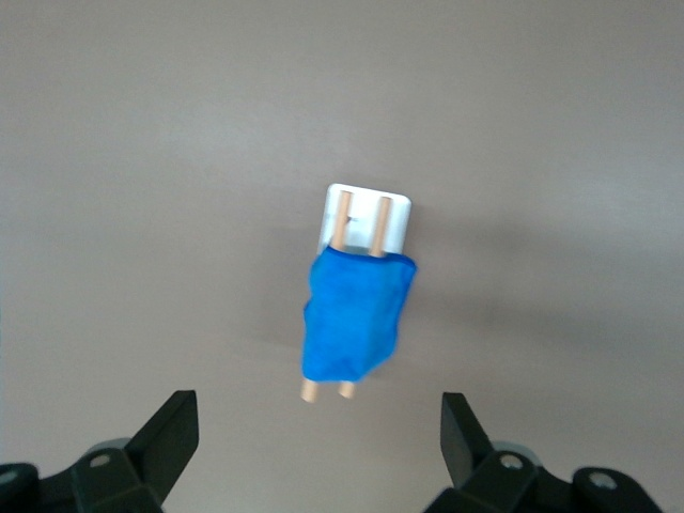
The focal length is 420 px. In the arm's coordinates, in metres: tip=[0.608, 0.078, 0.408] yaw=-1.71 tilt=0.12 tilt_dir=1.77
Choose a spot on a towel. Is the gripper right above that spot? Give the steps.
Towel: pixel (359, 291)
Where the gripper would land: (366, 283)
Offset right in the picture ≈ -0.008 m
Offset up in the picture ≈ -0.008 m
Picture right, in the arm's axes = (cos(yaw), sin(yaw)) = (cos(-1.71), sin(-1.71)) = (-0.139, -0.990)
Picture up, in the arm's axes = (-sin(yaw), cos(yaw)) = (0.990, -0.139)
Move = offset right × picture right + offset up × picture up = -0.008 × (-0.139, -0.990) + (-0.008) × (0.990, -0.139) = (-0.007, 0.009) m
New position = tip + move = (0.608, 0.078) + (-0.007, 0.009) = (0.601, 0.087) m
Length of the move = √((-0.007)² + 0.009²) = 0.011 m
Lined up (within 0.02 m)? 0.011 < 0.02, so yes
